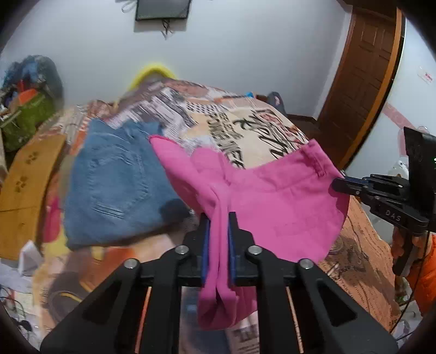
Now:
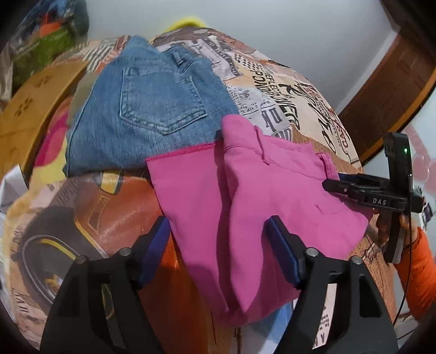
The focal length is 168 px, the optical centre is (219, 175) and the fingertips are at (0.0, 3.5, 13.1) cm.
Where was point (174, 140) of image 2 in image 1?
[129, 221]
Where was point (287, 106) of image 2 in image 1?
[231, 153]
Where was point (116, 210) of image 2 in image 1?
[104, 271]
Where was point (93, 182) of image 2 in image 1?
[87, 253]
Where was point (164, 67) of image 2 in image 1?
[116, 153]
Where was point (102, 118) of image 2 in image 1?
[80, 209]
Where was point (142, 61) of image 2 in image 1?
[100, 151]
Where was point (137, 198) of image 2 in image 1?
[116, 261]
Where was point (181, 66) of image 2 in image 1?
[133, 143]
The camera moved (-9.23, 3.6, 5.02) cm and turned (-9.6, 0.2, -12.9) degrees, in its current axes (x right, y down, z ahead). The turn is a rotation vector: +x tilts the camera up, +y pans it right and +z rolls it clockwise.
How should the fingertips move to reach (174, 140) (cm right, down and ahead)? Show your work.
In image 1: (129, 221)
Lens distortion: too large to triangulate
Depth ~ 16.7 cm
Right of the camera ~ -4.6 cm
Down from the camera ~ -3.6 cm
From the fingertips = (right, down, depth) - fingertips = (-4.6, -3.6, 16.7) - (0.0, 3.5, 13.1) = (-4.6, -7.1, 3.6) cm
Between the fingers? no
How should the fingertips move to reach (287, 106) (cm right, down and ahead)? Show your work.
In image 1: (231, 153)
Lens distortion: too large to triangulate
Depth ~ 28.0 cm
Right of the camera ~ 13.0 cm
Down from the camera ~ -13.1 cm
From the fingertips = (right, down, depth) - fingertips = (13.0, -13.1, 28.0) - (0.0, 3.5, 13.1) = (13.0, -16.6, 14.9) cm
Between the fingers? no
